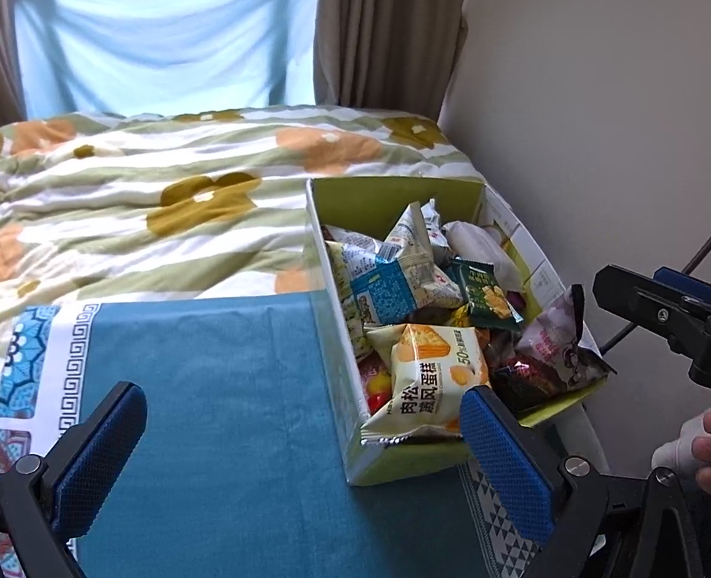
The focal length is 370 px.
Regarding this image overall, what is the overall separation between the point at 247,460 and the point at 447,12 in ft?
4.926

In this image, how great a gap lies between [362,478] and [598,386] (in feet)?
0.788

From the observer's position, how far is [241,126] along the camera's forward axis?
3.430 ft

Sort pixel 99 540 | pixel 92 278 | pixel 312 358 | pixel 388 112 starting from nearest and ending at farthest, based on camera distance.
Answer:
pixel 99 540 → pixel 312 358 → pixel 92 278 → pixel 388 112

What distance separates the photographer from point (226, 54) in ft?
3.702

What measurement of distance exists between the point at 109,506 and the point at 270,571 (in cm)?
17.0

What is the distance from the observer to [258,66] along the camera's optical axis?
1.211 meters

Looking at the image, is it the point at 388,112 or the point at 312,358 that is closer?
the point at 312,358

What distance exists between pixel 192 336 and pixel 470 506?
0.373 m

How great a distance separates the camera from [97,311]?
41.0 centimetres

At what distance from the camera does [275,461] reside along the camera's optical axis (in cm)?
33.6

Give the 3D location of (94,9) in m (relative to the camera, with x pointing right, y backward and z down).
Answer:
(-0.886, -0.790, -1.012)

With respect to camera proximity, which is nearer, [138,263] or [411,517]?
[411,517]

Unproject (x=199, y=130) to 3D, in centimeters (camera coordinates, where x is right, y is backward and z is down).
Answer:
(-48.1, -102.4, -50.4)

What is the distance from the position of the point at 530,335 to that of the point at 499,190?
97.1cm

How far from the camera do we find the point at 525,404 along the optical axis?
1.010ft

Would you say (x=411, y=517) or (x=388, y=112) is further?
(x=388, y=112)

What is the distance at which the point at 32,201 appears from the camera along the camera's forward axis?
0.727 metres

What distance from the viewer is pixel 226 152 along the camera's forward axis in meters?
0.960

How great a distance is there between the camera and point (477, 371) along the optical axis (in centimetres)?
23.9

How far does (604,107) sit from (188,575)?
3.686ft

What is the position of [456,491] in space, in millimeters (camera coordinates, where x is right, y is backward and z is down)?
(114, -344, 212)

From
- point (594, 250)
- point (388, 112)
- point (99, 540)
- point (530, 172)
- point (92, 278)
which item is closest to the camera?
point (99, 540)
